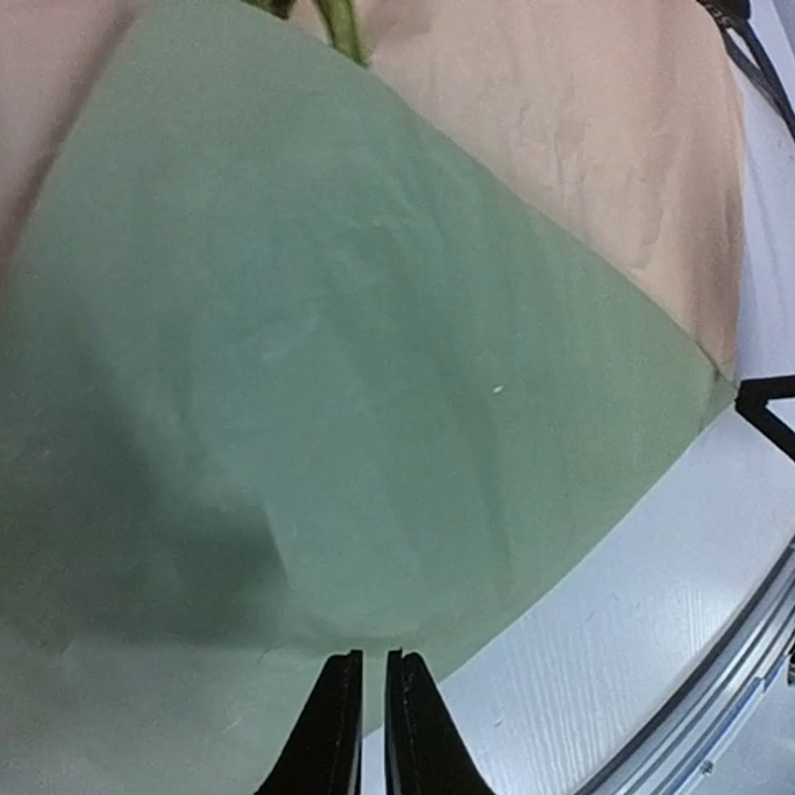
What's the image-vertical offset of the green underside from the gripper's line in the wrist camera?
up by 0.6 inches
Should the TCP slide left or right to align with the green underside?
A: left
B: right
A
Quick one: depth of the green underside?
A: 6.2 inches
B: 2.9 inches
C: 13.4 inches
A
